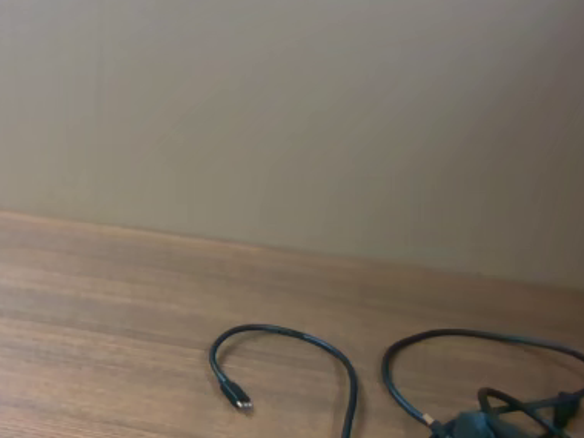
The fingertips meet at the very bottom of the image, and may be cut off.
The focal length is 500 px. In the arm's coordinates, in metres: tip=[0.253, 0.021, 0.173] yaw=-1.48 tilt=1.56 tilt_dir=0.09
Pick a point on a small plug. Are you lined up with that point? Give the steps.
Small plug: at (234, 392)
Where the gripper would land if lowered straight down: below the picture
Error right in the picture ≈ 0.026 m
Error up in the picture ≈ 0.226 m
Picture right, in the arm's axes = (cos(yaw), sin(yaw)) = (cos(-1.48), sin(-1.48)) = (0.091, -0.996)
Picture up, in the arm's axes = (-sin(yaw), cos(yaw)) = (0.996, 0.091)
Move = error right × picture right + error up × picture up = 0.026 × (0.091, -0.996) + 0.226 × (0.996, 0.091) = (0.227, -0.005) m
Goal = tip + move = (0.253, 0.021) + (0.227, -0.005) = (0.480, 0.016) m
Distance to move = √(0.227² + (-0.005)²) = 0.227 m
Lined up (within 0.02 m)? 0.227 ≥ 0.02, so no
